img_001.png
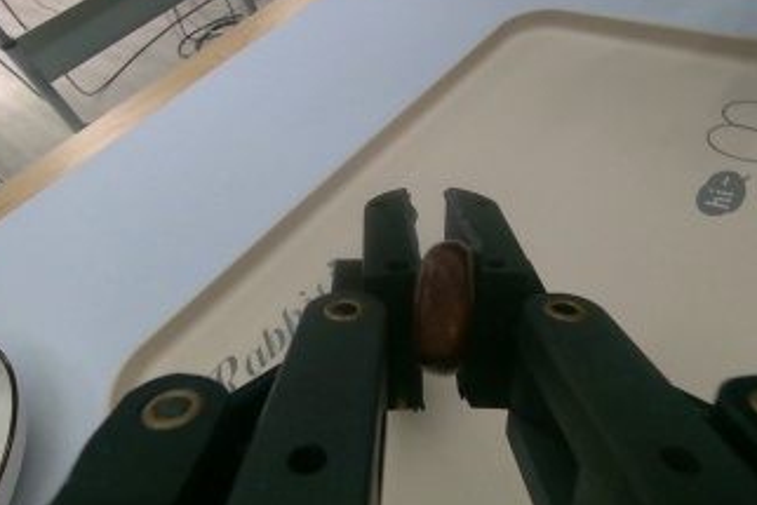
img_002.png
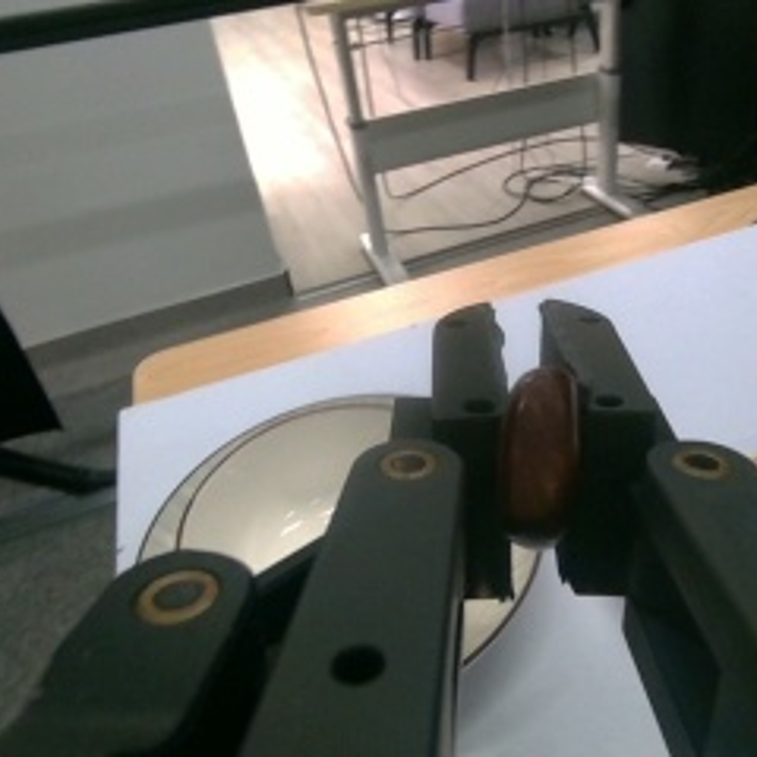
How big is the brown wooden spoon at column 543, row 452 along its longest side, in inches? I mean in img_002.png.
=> 1 in
